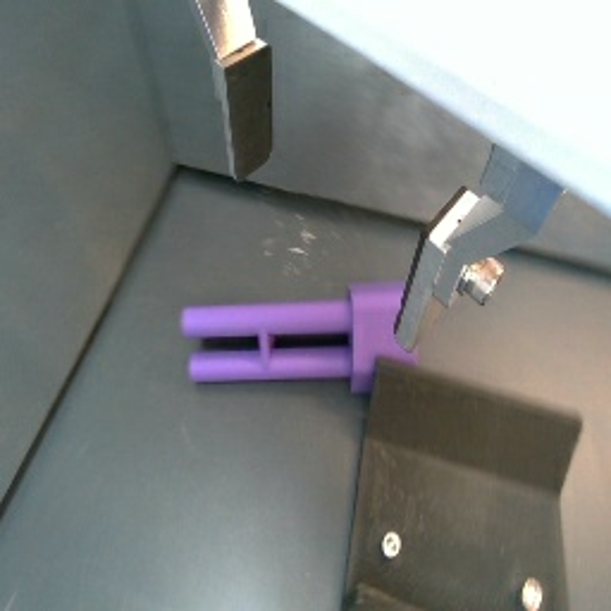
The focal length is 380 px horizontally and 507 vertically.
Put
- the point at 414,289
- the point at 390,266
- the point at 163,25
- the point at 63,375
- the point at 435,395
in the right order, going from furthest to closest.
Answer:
1. the point at 163,25
2. the point at 390,266
3. the point at 63,375
4. the point at 435,395
5. the point at 414,289

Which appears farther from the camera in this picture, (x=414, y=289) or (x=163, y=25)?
(x=163, y=25)

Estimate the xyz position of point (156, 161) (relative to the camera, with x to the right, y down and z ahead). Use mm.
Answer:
(-127, -99, 334)

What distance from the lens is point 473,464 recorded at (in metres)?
0.23

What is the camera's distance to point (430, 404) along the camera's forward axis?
0.747 ft

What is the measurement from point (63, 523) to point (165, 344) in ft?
0.34

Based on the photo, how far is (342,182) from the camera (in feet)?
1.05

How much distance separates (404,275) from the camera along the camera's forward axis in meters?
0.30

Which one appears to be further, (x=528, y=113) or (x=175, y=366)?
(x=175, y=366)

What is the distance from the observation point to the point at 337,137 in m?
0.32

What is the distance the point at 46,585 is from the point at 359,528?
18.1 centimetres

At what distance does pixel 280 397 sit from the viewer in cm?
26.0

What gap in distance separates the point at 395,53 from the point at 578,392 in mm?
271

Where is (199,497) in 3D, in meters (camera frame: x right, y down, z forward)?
(-0.062, 0.089, 0.232)

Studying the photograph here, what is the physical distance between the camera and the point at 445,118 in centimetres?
29.9

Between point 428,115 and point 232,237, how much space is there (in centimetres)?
17.8

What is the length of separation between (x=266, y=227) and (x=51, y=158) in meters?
0.17

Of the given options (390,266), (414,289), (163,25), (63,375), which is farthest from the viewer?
(163,25)

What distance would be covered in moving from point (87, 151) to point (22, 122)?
0.04 metres

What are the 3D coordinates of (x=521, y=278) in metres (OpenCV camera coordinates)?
(0.181, -0.018, 0.301)

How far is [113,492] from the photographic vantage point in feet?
0.77

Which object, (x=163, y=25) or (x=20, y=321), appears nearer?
(x=20, y=321)

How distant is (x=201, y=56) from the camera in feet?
1.08
